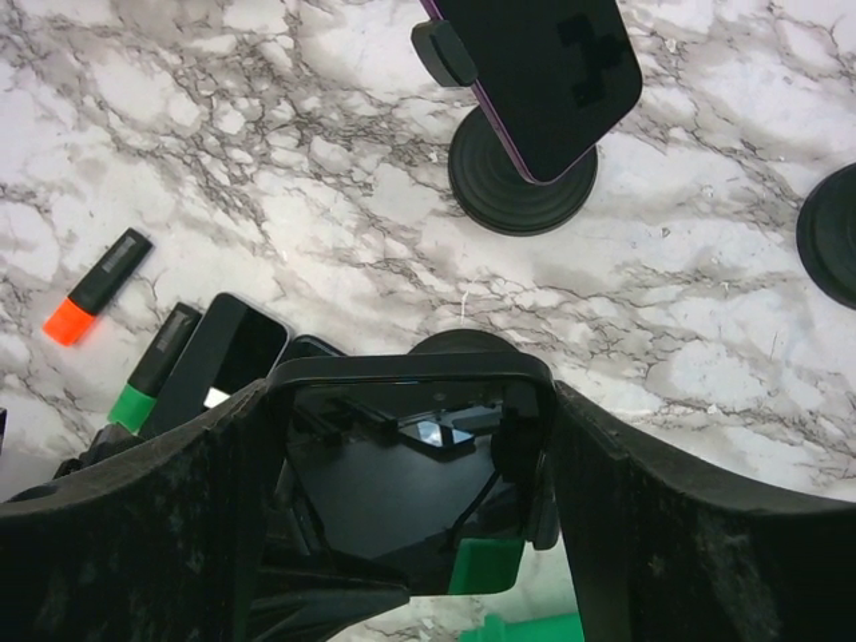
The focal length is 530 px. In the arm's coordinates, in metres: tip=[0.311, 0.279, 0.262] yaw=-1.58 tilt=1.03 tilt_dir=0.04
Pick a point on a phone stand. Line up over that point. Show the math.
Phone stand: pixel (506, 203)
Spot straight below the gripper: (411, 393)
Error right in the picture ≈ 0.043 m
Error up in the picture ≈ 0.146 m
Picture right, in the arm's axes = (cos(yaw), sin(yaw)) = (cos(-1.58), sin(-1.58)) = (-0.009, -1.000)
Picture up, in the arm's axes = (-sin(yaw), cos(yaw)) = (1.000, -0.009)
Move = error right × picture right + error up × picture up = 0.043 × (-0.009, -1.000) + 0.146 × (1.000, -0.009) = (0.146, -0.044) m
New position = tip + move = (0.311, 0.279) + (0.146, -0.044) = (0.457, 0.235) m
Distance to move = √(0.146² + (-0.044)²) = 0.152 m
Lined up before the move (within 0.02 m)? 0.152 ≥ 0.02, so no
